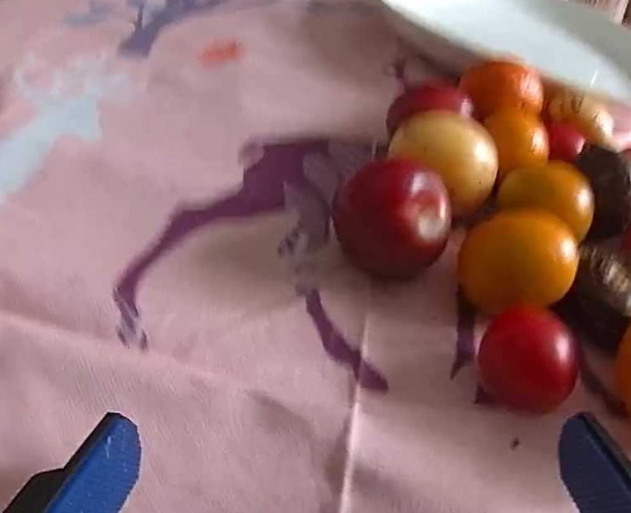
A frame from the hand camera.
Pick the farther one: the point at [595, 479] or the point at [380, 321]. Return JSON.
Answer:
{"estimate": "point at [380, 321]"}
Give me the range from the camera to the point at [50, 204]. I need it in cm. Return JSON.
Answer:
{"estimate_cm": 19.4}
What distance separates the point at [129, 394] from the camera in cm? Return JSON.
Answer:
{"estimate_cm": 14.0}
For this image, is the point at [573, 407] less than 9 cm away from the camera? Return JSON.
Answer:
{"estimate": false}
How far from the camera would you say the point at [294, 360] is in cm? Return JSON.
Answer:
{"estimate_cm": 15.3}
I want to know how far the point at [528, 360] is from the camera. I need it in cm. Return JSON.
Answer:
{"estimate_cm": 13.4}
